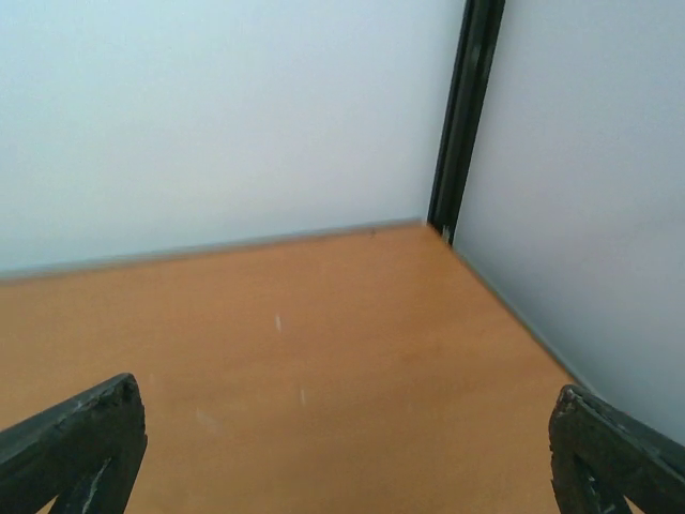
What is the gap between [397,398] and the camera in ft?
0.998

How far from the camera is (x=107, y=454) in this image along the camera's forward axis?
0.082 metres

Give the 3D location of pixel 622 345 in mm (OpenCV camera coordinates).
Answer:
(226, 73, 334)

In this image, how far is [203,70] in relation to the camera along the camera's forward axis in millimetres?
385

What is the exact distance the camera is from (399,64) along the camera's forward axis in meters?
0.439

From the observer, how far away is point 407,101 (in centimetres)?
46.5

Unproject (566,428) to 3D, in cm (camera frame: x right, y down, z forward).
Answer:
(4.7, 3.7, 8.8)

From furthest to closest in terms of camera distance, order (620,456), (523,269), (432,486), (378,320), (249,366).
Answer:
(523,269) → (378,320) → (249,366) → (432,486) → (620,456)

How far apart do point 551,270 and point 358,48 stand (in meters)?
0.288

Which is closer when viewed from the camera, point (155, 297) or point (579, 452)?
point (579, 452)

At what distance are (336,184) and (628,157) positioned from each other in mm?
288

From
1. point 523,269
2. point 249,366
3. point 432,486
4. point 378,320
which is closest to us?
point 432,486

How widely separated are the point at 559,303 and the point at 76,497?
1.329ft

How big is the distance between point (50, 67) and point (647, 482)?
0.451 m

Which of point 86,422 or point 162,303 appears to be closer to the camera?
point 86,422

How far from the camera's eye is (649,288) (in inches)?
12.15

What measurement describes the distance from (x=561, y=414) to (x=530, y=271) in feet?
1.199

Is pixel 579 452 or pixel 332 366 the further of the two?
pixel 332 366

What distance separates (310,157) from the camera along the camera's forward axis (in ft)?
1.529

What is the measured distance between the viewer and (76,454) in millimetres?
71

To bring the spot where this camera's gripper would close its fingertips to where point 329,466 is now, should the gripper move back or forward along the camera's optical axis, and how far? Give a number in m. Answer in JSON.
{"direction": "forward", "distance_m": 0.165}

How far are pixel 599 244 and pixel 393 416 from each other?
0.726 feet

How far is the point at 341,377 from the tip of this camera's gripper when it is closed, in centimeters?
23.2

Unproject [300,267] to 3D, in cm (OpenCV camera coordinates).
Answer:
(-4.3, 1.3, 43.5)

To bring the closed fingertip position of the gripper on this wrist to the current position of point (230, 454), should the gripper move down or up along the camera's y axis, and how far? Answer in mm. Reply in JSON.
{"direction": "down", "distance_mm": 94}

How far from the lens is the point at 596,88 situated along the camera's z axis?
1.083ft

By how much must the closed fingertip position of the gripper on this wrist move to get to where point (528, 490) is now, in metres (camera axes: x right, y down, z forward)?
(0.112, 0.111, 0.157)
